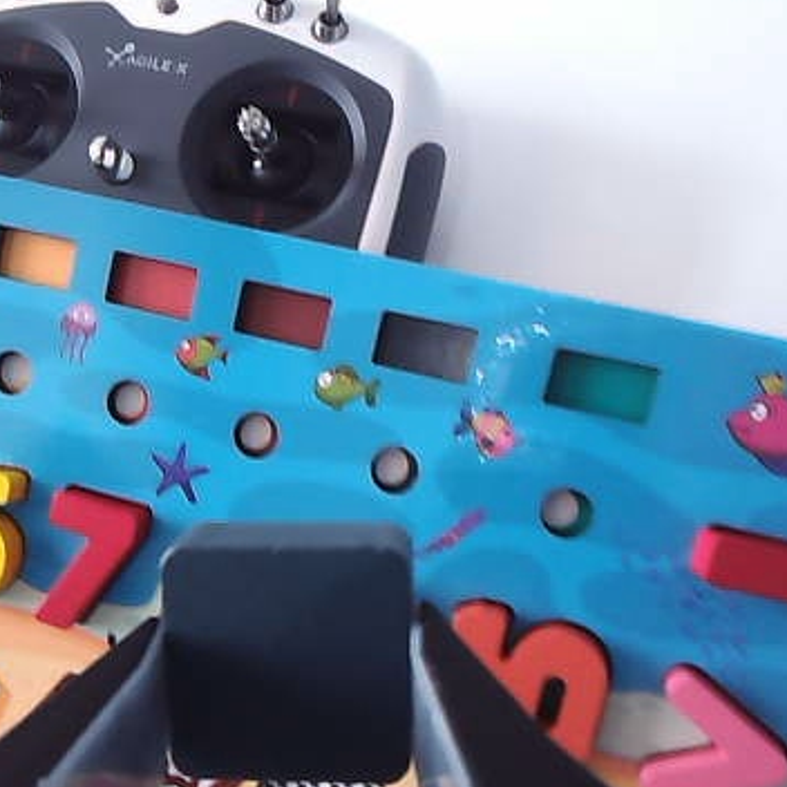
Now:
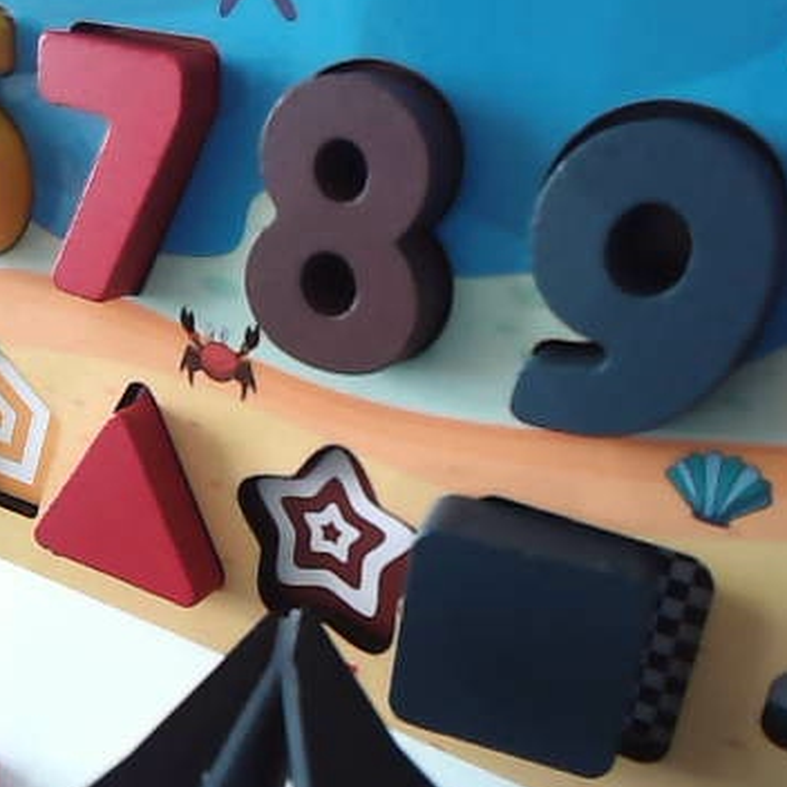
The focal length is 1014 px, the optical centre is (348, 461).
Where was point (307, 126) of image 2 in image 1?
hidden
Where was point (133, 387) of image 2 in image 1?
[68, 675]
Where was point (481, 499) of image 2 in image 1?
hidden
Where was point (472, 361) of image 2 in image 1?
hidden
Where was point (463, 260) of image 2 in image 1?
hidden
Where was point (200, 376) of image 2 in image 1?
hidden
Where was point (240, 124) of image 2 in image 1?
[158, 544]
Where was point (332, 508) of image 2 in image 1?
hidden
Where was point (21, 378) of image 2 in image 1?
out of view
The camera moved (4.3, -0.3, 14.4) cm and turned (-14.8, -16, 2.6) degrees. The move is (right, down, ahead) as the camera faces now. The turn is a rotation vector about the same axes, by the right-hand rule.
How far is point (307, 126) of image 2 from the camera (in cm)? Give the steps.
Match in image 1: hidden, so can't triangulate
Estimated depth ≈ 13.2 cm
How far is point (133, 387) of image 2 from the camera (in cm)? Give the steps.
Match in image 1: (68, 675)
Lens distortion: small
With the camera's turn undone = (68, 675) rotated by (14.8, 16, -2.6) degrees = (366, 411)
Shift in x = 366 - 133 = 233 px
Pixels from centre = 366 - 348 = 18 px
Depth = (focal length · move right - pixels from centre · move ahead) / shift = (1014 · 4.3 - 18 · 14.4) / 233 = (4360.2 - 259.2) / 233 = 4101 / 233 = 17.6 cm
